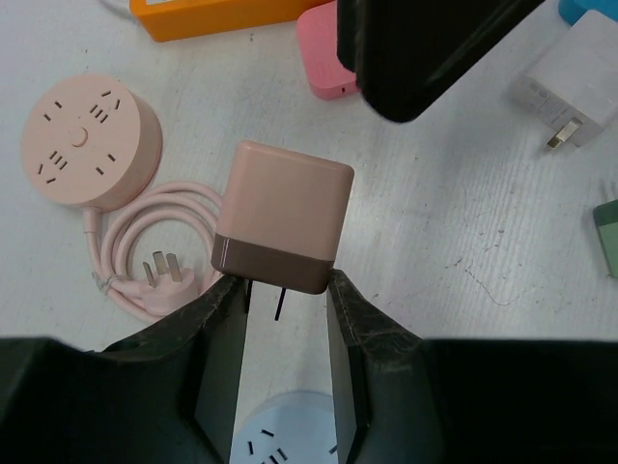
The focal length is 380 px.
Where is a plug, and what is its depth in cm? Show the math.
Location: (285, 217)
Opposite edges: (266, 282), (296, 153)
Size in the image = √((296 - 266)² + (282 - 153)²) = 132 px
Physical size ≈ 4.3 cm
Depth = focal length × physical size / size in the image = 380 × 4.3 / 132 = 12.4 cm
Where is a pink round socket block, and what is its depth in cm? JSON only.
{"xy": [89, 140], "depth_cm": 27.4}
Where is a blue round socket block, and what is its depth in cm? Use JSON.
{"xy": [290, 440], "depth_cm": 21.9}
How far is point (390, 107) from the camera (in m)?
0.076
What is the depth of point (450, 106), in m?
0.260
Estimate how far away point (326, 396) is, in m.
0.244
